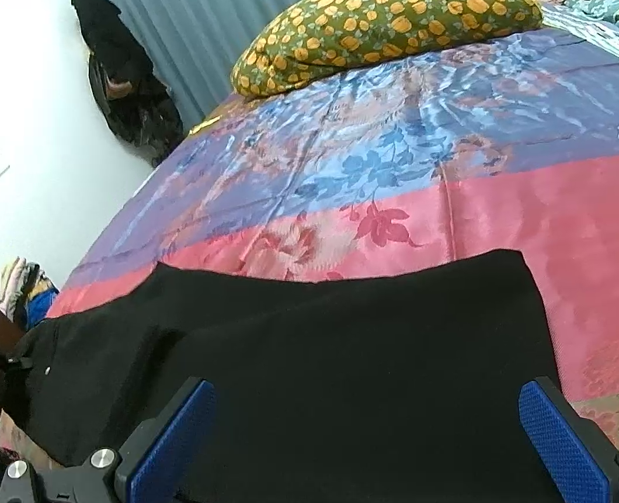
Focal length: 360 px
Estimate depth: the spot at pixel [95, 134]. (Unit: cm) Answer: approximately 209.2 cm
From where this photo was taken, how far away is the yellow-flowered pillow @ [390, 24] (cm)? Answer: approximately 79.0 cm
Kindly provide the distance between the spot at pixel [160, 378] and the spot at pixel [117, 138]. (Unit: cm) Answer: approximately 258.7 cm
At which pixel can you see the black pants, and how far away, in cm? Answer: [349, 395], 18.0 cm
